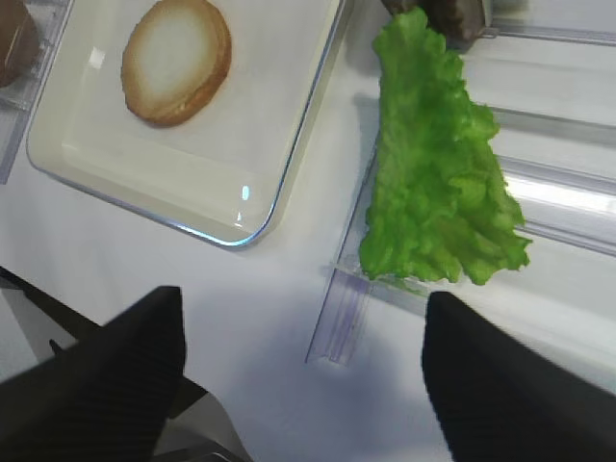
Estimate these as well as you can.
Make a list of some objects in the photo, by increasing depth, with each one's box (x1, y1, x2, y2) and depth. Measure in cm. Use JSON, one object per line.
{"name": "green lettuce leaf", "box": [360, 8, 530, 285], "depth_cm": 18.1}
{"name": "clear acrylic rack", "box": [306, 8, 616, 365], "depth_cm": 24.6}
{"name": "cream rectangular tray", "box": [28, 0, 352, 245], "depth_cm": 32.8}
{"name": "brown food piece", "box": [121, 0, 232, 126], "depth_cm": 34.0}
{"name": "brown food piece", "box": [0, 0, 39, 87], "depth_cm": 42.5}
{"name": "clear acrylic rack", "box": [0, 0, 73, 185], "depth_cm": 44.6}

